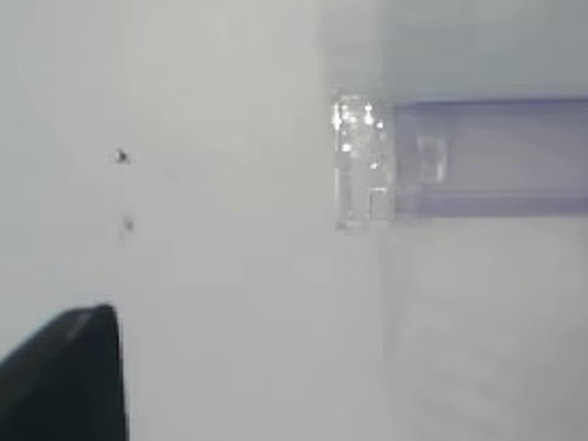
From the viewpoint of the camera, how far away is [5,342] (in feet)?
1.08

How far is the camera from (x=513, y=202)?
0.30 m

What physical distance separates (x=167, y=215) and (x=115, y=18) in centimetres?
5.8

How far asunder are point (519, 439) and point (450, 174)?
0.08 m

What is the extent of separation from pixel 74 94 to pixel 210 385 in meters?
0.10

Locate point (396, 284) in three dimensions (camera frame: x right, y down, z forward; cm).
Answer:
(3.0, 1.9, 31.0)

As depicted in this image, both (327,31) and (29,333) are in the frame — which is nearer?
(327,31)

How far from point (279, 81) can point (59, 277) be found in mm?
88

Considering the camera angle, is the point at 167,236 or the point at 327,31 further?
the point at 167,236

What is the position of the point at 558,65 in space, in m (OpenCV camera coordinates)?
(0.073, -0.043, 0.287)

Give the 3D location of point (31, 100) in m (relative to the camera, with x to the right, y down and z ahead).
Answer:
(-0.074, -0.034, 0.307)

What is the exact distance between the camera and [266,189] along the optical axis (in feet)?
1.01

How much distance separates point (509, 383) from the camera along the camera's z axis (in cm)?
31.5

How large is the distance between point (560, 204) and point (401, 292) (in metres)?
0.05

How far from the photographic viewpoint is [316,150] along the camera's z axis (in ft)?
0.99

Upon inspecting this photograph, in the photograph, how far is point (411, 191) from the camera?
0.991 feet

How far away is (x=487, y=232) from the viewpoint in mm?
303

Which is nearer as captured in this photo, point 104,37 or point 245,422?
point 104,37

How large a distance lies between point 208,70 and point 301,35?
0.03 metres

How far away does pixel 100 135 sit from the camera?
30.8cm

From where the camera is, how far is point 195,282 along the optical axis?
31.7cm
